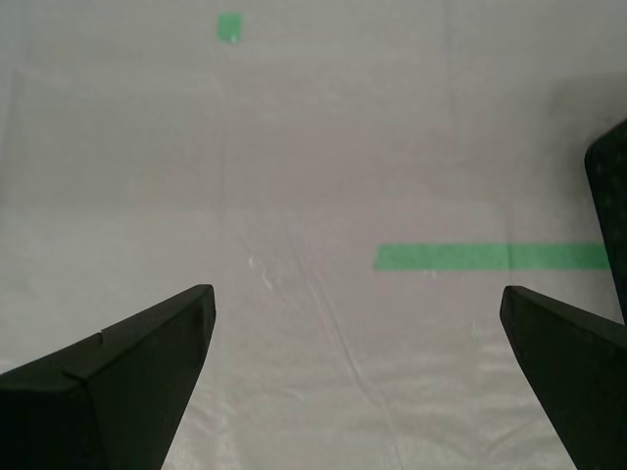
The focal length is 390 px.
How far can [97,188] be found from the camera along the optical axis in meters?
0.286

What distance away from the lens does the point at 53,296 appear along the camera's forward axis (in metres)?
0.273

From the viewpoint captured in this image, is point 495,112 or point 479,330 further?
point 495,112

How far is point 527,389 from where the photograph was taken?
25.6 cm

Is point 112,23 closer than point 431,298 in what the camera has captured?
No

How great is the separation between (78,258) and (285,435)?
0.635 feet

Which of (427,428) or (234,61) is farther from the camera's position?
(234,61)

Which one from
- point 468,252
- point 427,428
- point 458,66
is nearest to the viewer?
point 427,428

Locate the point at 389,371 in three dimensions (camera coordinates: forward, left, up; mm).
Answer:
(259, -46, -90)

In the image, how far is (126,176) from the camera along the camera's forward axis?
0.287 meters

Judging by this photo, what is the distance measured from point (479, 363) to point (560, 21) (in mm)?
274

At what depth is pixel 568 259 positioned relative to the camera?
0.886 feet

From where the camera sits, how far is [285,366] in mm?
261

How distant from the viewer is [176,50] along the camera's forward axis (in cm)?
30.4

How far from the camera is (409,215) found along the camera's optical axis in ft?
0.909

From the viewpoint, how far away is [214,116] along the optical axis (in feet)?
0.964

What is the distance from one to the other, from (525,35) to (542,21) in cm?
1.9

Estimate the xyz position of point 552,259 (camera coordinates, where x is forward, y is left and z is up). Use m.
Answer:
(0.270, -0.163, -0.015)

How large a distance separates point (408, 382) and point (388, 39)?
25.8 centimetres

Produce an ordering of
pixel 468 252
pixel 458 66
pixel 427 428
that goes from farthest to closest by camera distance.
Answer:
pixel 458 66 → pixel 468 252 → pixel 427 428

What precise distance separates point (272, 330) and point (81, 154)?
0.654 ft

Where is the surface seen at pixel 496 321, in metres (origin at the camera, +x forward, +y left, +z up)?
(0.263, -0.120, -0.057)

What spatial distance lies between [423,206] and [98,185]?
0.797 feet
